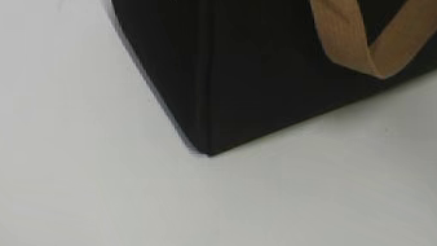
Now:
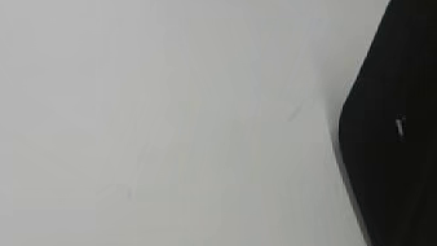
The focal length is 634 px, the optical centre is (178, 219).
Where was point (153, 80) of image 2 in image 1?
out of view
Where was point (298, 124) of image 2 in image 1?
[68, 8]
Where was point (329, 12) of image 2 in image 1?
out of view
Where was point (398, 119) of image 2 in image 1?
out of view
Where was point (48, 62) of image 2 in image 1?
out of view
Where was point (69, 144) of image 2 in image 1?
out of view
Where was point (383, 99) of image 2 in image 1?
out of view
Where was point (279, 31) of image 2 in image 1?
out of view
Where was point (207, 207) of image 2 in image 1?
out of view
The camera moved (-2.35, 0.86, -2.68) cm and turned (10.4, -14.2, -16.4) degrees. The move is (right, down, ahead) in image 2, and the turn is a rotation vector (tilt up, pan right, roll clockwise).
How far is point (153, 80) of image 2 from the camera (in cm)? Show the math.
Match in image 1: out of view, so can't triangulate
Depth ≈ 53.1 cm
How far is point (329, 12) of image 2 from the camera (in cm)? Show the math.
Match in image 1: out of view, so can't triangulate
Depth ≈ 60.5 cm
